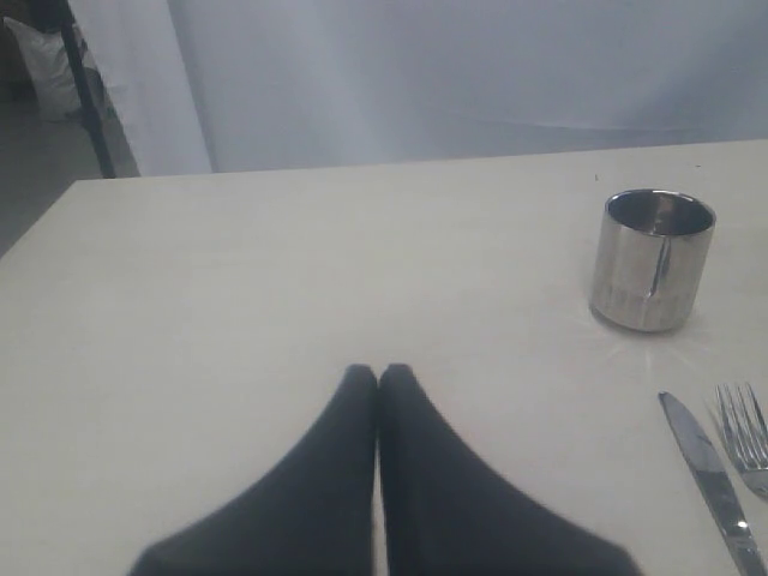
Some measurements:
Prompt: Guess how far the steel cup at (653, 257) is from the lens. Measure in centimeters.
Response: 37.6 cm

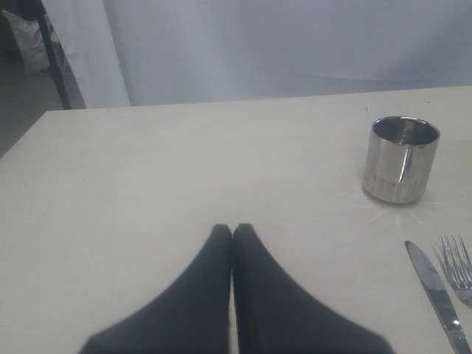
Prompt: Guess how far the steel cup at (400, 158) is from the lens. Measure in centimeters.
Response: 37.6 cm

